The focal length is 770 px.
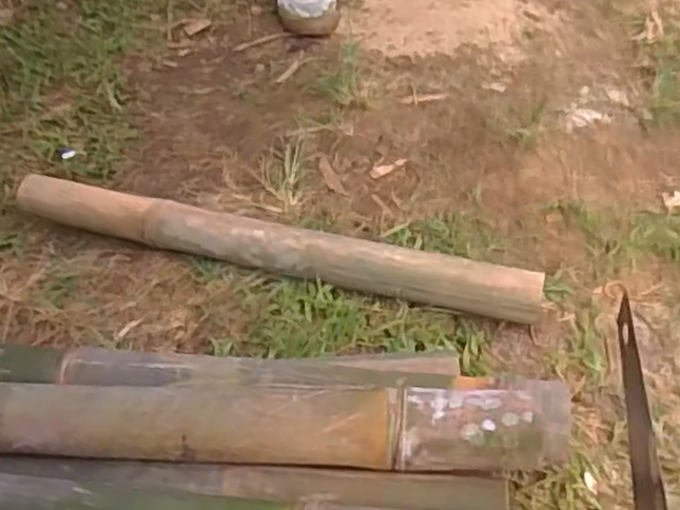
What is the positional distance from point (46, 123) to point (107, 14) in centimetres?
34.6

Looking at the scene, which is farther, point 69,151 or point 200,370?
point 69,151

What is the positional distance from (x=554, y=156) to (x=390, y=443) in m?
0.618

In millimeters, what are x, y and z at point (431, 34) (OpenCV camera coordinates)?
(158, -383, 1352)

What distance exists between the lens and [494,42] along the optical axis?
134.2 cm

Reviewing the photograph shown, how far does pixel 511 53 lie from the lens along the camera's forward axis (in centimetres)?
132.7

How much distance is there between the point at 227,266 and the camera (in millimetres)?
932

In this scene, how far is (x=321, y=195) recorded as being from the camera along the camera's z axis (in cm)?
103.4

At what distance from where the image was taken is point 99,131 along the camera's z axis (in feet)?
3.847

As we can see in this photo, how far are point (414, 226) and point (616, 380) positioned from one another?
1.009ft

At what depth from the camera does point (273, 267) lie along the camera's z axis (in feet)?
3.012

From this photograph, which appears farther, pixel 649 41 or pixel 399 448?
pixel 649 41

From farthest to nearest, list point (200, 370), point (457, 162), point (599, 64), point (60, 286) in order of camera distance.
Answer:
point (599, 64) > point (457, 162) > point (60, 286) > point (200, 370)

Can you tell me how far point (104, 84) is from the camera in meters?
1.237

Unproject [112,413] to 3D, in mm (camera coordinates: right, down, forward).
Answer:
(-188, 131, 630)

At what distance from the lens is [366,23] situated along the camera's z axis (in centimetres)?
137.3

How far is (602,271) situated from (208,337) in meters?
0.482

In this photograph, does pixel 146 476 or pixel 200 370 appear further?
pixel 200 370

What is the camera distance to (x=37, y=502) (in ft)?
1.997

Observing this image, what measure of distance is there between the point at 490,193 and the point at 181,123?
477mm

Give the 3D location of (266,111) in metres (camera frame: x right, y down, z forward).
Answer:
(-0.112, -0.217, 1.163)

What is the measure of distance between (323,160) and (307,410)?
536 millimetres

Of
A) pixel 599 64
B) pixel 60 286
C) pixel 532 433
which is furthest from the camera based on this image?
pixel 599 64
